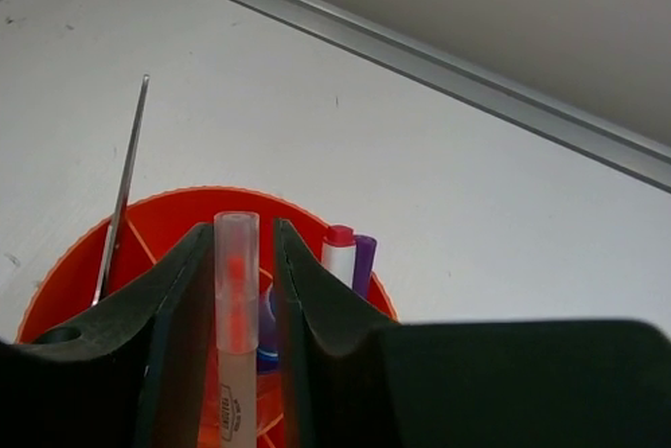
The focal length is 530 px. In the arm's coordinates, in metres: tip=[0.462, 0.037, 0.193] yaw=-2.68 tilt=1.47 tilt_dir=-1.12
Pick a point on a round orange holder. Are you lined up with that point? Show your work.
Round orange holder: pixel (162, 218)
Going straight down, the gripper lands at: (232, 375)
Error right in the image ≈ -0.034 m
Error up in the image ≈ 0.042 m
Image right, in the arm's axes = (cos(yaw), sin(yaw)) = (cos(-2.68), sin(-2.68)) = (-0.895, -0.445)
Image up, in the arm's axes = (-sin(yaw), cos(yaw)) = (0.445, -0.895)
Move = error right · image right + error up · image up = -0.034 · (-0.895, -0.445) + 0.042 · (0.445, -0.895) = (0.049, -0.022) m
New position = tip + move = (0.462, 0.037) + (0.049, -0.022) = (0.511, 0.015) m
Length of the move = √(0.049² + (-0.022)²) = 0.054 m
Lined up (within 0.02 m)? 0.054 ≥ 0.02, so no
